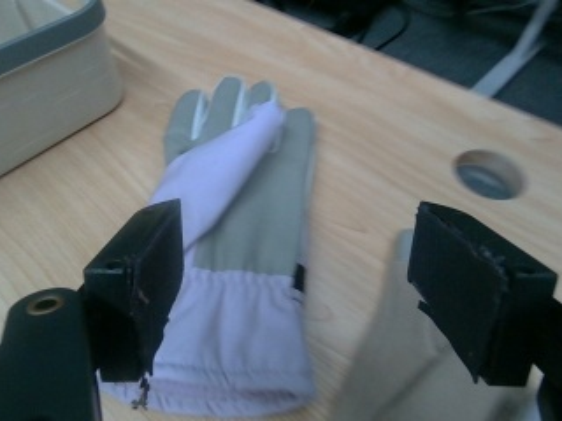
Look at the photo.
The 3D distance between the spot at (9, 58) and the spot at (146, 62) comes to 15.3 centimetres.
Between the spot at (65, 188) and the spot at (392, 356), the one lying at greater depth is the spot at (65, 188).
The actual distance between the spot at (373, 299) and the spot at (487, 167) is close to 14.6 centimetres.
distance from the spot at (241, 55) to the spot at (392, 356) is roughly 30.5 centimetres
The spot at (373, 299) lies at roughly 22.7 centimetres from the camera.
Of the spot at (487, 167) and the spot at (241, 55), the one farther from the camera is the spot at (241, 55).
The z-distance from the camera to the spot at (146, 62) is 36.9 centimetres.
